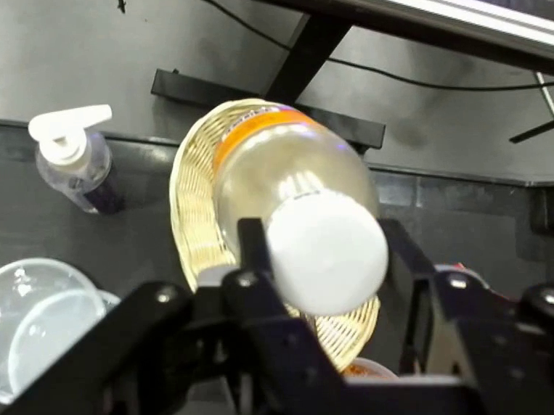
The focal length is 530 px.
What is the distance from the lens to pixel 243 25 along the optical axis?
143.9 centimetres

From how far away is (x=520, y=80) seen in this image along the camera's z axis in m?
1.54

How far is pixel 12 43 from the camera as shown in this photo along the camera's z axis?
132.7 cm

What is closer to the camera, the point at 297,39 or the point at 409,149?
the point at 297,39

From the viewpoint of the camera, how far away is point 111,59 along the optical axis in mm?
1371

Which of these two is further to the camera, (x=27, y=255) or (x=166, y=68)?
(x=166, y=68)

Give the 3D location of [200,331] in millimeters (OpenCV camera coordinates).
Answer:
(-17, 27, 116)

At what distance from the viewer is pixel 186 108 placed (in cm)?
139.1

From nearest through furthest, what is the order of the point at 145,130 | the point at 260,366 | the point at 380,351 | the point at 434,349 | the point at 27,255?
the point at 260,366 < the point at 434,349 < the point at 27,255 < the point at 380,351 < the point at 145,130

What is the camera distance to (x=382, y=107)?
4.780 ft

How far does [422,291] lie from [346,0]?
0.48 meters

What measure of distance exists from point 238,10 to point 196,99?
0.988 feet

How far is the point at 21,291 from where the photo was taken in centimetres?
44.3

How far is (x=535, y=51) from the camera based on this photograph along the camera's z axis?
59.6cm

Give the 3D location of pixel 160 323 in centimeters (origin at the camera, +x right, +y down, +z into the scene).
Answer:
(-2.4, 2.4, 10.7)

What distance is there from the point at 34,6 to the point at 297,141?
4.656ft

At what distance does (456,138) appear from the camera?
1.48m

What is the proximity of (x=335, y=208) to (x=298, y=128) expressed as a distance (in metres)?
0.06

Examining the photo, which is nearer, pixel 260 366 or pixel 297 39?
pixel 260 366

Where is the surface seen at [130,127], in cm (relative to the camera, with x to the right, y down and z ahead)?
(-38.4, -21.0, 135.6)

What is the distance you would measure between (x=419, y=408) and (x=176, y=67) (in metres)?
1.40

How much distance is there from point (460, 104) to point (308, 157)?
1425mm

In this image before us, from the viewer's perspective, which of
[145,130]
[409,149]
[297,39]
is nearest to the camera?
[297,39]
